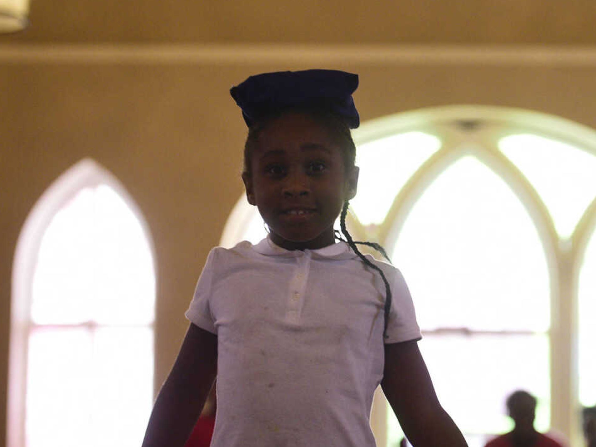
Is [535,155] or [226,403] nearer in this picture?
[226,403]

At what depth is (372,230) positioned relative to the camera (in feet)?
25.6

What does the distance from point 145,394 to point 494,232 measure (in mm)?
2404

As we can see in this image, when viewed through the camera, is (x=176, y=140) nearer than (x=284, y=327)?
No

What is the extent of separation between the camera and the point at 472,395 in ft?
25.0

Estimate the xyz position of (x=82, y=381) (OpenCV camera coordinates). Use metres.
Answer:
(-1.35, 1.00, 7.88)

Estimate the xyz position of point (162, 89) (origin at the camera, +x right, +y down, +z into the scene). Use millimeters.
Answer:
(-833, -822, 7612)

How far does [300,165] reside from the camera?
1.65 metres

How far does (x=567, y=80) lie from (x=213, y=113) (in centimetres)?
217

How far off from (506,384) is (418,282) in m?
0.84

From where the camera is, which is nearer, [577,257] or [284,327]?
[284,327]

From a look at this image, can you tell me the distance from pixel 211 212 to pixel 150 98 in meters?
0.80

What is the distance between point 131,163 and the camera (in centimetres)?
762

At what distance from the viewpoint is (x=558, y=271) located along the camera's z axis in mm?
7576

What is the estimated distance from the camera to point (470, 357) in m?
7.65

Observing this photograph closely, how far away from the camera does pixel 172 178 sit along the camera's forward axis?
758 centimetres

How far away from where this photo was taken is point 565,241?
300 inches

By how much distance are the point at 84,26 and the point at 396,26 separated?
193 centimetres

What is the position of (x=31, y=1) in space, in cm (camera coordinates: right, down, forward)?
(-165, -138, 773)

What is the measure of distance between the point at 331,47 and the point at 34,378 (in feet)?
9.23

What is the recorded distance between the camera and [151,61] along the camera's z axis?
762 centimetres
